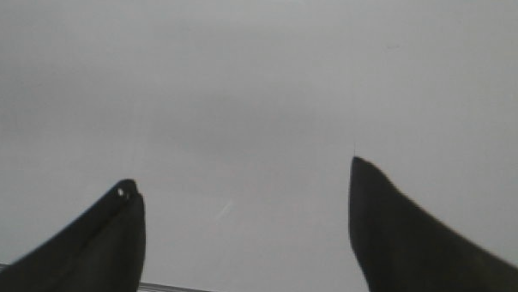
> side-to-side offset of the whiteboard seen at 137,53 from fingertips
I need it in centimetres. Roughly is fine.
left by 9 cm
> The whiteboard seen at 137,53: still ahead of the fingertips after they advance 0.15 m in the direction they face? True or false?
true
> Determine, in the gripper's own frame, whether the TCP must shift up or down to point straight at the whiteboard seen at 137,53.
down
